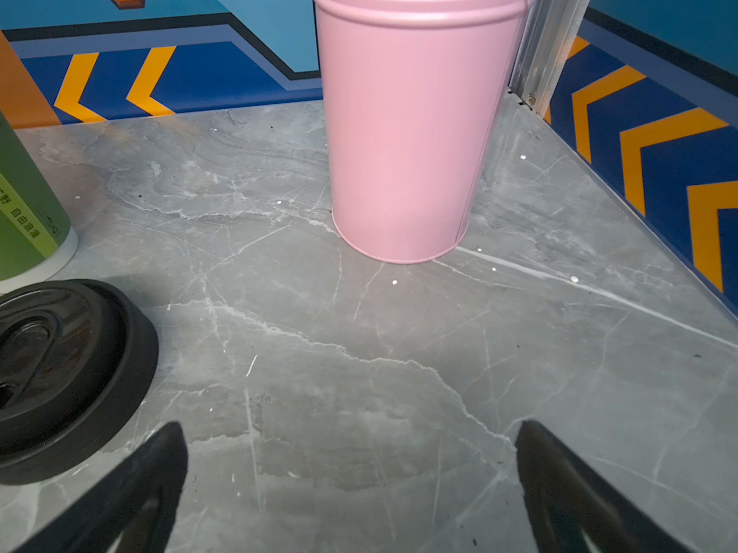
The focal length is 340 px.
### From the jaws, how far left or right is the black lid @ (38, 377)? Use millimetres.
left: 139

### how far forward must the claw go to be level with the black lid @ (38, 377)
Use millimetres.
44

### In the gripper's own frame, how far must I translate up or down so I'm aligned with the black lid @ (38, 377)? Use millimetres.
down: 25

